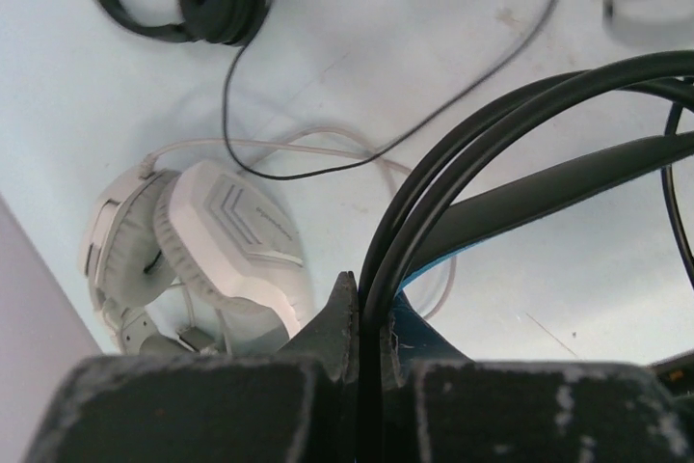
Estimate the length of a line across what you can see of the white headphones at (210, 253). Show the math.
True span ≈ 15.7 cm
Endpoints: (80, 267), (299, 244)
Span in the image = √((299 - 80)² + (267 - 244)²) = 220 px
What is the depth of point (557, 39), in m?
0.271
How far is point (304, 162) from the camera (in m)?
0.336
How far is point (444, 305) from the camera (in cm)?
33.2
